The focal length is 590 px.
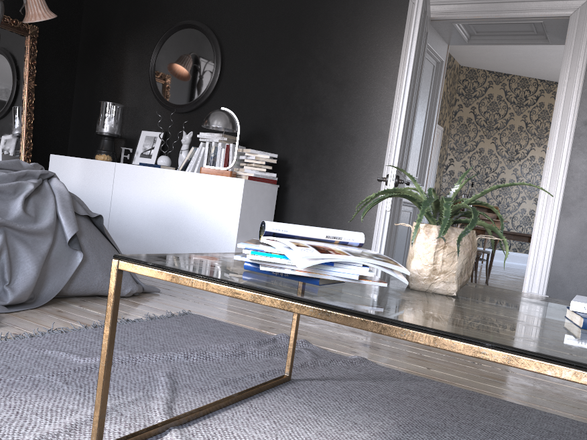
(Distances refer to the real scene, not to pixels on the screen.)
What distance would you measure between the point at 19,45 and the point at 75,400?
5.25m

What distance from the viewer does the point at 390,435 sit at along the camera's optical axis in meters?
2.05

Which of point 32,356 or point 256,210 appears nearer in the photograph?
point 32,356

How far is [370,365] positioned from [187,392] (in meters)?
1.10

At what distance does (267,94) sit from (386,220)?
222 cm

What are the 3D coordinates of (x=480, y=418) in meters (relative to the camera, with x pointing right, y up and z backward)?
(0.75, -0.80, -2.38)

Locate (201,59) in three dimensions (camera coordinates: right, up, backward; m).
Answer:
(-0.91, 1.59, -5.95)

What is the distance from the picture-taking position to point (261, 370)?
256 centimetres

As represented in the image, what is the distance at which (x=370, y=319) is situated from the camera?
120cm

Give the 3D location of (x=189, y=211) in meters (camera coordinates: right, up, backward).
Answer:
(-0.91, 0.07, -5.17)

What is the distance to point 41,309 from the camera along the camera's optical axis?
125 inches

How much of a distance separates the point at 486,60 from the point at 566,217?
798 cm

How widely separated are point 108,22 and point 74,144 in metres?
1.41

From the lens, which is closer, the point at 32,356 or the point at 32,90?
the point at 32,356

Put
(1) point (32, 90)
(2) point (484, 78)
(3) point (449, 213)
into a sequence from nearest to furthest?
(3) point (449, 213)
(1) point (32, 90)
(2) point (484, 78)

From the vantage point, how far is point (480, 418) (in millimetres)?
2373

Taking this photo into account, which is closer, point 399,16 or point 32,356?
point 32,356

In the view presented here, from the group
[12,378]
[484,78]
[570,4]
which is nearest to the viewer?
[12,378]

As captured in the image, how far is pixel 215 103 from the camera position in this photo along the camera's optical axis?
5.88 m

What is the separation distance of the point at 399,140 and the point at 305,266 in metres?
2.66

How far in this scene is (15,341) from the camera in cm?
251

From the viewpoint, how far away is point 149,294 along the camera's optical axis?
401cm

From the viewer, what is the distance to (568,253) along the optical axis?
14.2 feet
